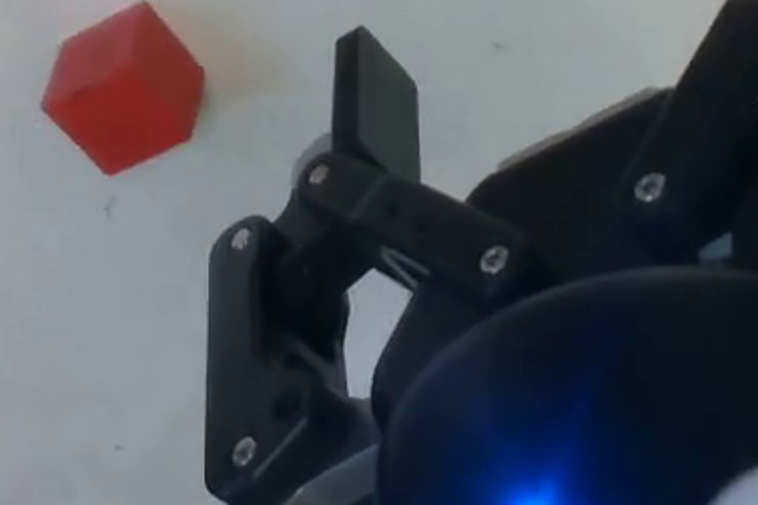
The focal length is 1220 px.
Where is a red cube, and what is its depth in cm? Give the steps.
Position in the image: (127, 87)
Edge pixels: (78, 34), (172, 147)
Span in the image = √((172 − 78)² + (147 − 34)²) = 147 px
Real span ≈ 7.0 cm
Depth = focal length × real span / span in the image = 1220 × 7.0 / 147 = 58.1 cm
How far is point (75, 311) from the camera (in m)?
0.704
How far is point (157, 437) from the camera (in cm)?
78.0
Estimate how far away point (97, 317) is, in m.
0.708
